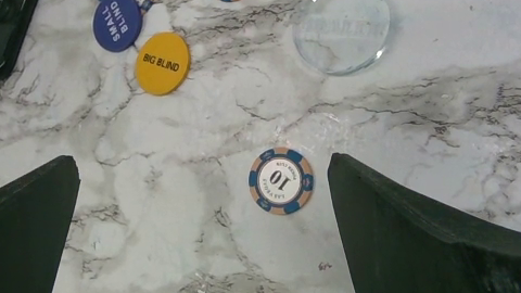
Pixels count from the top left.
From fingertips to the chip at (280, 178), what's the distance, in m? 0.117 m
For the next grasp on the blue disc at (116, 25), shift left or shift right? Left
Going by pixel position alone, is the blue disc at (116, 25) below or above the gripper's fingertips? Above
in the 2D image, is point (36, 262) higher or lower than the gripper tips Lower
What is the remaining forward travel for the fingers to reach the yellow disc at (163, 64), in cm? 14.6 cm
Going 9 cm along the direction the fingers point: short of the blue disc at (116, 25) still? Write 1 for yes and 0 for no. 1
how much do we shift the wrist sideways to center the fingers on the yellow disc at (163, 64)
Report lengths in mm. Left: 34 mm
